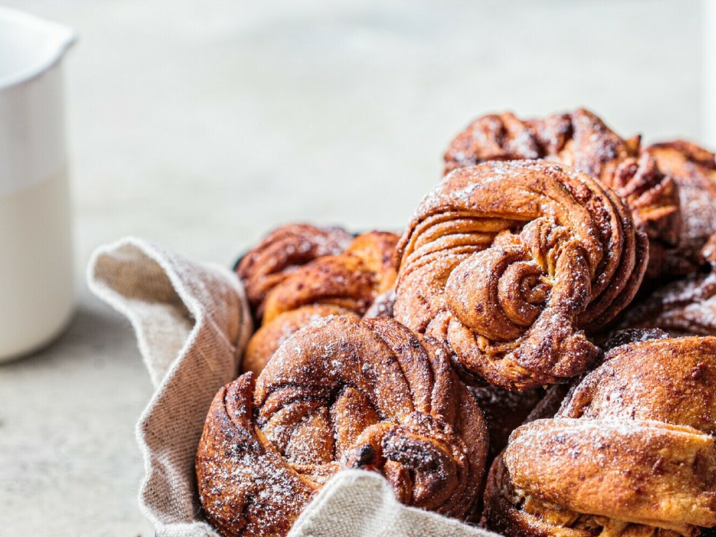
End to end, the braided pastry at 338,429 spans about 91 millimeters.
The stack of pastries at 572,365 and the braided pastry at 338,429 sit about 78 millimeters from each other.
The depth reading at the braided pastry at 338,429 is 551 millimeters.
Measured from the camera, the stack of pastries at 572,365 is 541 millimeters away.
